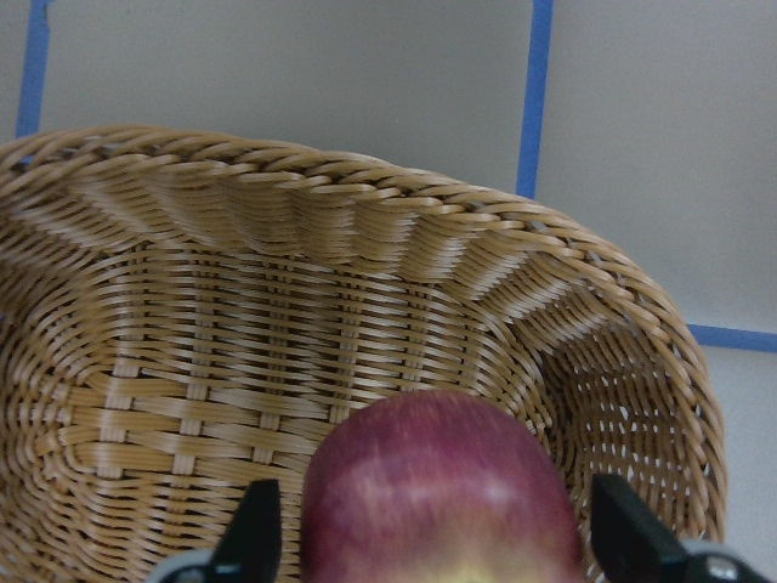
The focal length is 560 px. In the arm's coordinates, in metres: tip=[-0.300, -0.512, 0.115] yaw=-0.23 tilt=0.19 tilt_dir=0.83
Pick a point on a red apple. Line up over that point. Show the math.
Red apple: at (437, 487)
Where the gripper would land: (432, 494)
Gap right in the image: about -0.002 m
Gap up in the image: about 0.009 m
Image right, in the arm's axes = (cos(yaw), sin(yaw)) = (cos(-0.23), sin(-0.23)) = (0.974, -0.228)
Image up, in the arm's axes = (-sin(yaw), cos(yaw)) = (0.228, 0.974)
Move = gap right * image right + gap up * image up = -0.002 * (0.974, -0.228) + 0.009 * (0.228, 0.974) = (0.000, 0.009) m
Target = tip + move = (-0.300, -0.512) + (0.000, 0.009) = (-0.300, -0.503) m
Length of the move = sqrt(0.000^2 + 0.009^2) = 0.009 m
Lined up before moving (within 0.02 m)? 0.009 < 0.02, so yes
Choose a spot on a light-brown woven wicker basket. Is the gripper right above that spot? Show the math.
Light-brown woven wicker basket: at (363, 231)
Where the gripper would land: (432, 494)
Gap right in the image: about -0.016 m
Gap up in the image: about 0.086 m
Image right, in the arm's axes = (cos(yaw), sin(yaw)) = (cos(-0.23), sin(-0.23)) = (0.974, -0.228)
Image up, in the arm's axes = (-sin(yaw), cos(yaw)) = (0.228, 0.974)
Move = gap right * image right + gap up * image up = -0.016 * (0.974, -0.228) + 0.086 * (0.228, 0.974) = (0.004, 0.087) m
Target = tip + move = (-0.300, -0.512) + (0.004, 0.087) = (-0.296, -0.425) m
Length of the move = sqrt(0.004^2 + 0.087^2) = 0.087 m
Lined up (within 0.02 m)? 0.087 >= 0.02, so no
